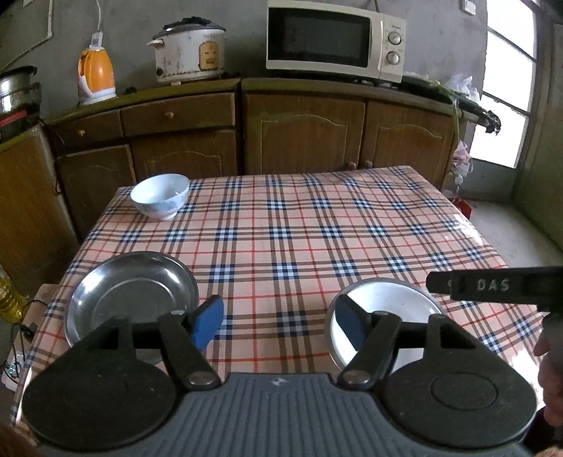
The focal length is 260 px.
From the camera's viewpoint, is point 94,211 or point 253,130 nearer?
point 253,130

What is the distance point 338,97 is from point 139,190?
0.605 metres

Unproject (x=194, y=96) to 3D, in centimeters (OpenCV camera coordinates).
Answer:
(-24.7, -41.5, 64.9)

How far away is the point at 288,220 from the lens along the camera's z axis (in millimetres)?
525

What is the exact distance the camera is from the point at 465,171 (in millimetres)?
971

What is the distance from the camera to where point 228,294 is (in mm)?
376

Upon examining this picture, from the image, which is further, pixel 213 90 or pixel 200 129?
pixel 200 129

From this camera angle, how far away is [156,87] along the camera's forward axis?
33.25 inches

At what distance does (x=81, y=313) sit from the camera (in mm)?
296

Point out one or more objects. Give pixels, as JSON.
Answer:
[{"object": "steel plate", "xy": [427, 299]}, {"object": "bowl", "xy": [160, 195]}]

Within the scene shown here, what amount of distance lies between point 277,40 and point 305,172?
1.482ft

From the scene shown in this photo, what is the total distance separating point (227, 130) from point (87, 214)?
2.245 ft

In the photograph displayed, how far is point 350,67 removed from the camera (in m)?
0.691

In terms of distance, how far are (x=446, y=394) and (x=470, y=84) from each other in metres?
1.525

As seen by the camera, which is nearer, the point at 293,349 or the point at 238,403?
the point at 238,403

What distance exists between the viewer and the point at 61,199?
80.0 cm

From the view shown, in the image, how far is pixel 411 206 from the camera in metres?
0.590

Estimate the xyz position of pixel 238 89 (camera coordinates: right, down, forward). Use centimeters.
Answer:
(-12.3, -43.7, 66.8)
